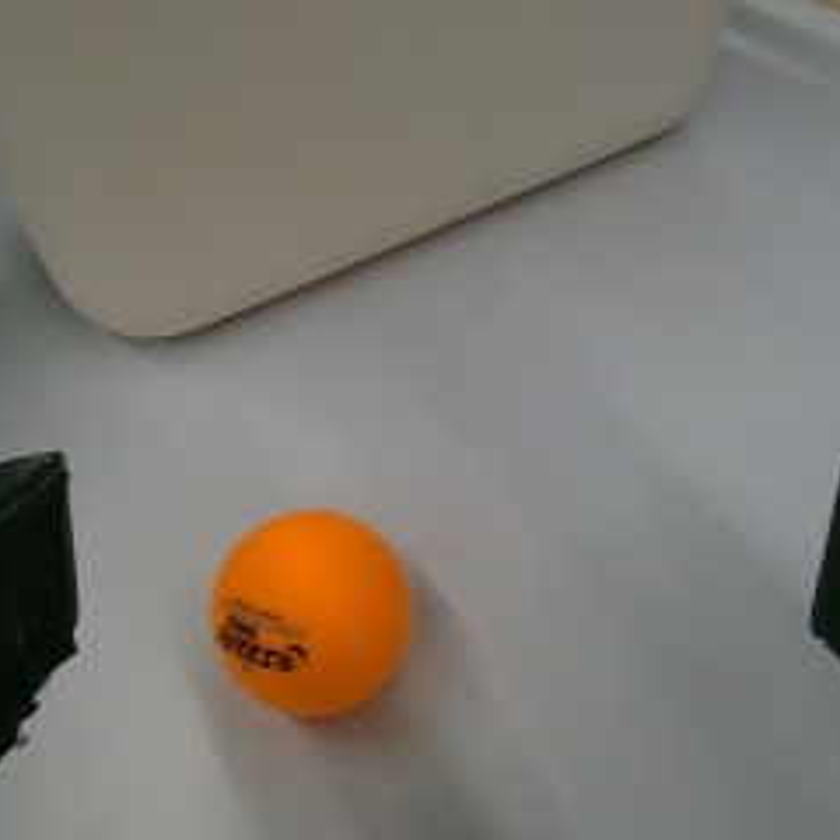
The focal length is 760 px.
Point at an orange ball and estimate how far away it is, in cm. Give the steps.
Location: (313, 603)
Opposite edges: (311, 512), (311, 715)
Span in pixels = 715 - 512 = 203 px
Actual span ~ 3.8 cm
Depth = focal length * actual span / span in pixels = 760 * 3.8 / 203 = 14.2 cm
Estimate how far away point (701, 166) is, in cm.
27.5
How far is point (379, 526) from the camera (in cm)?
18.9
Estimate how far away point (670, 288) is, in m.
0.235
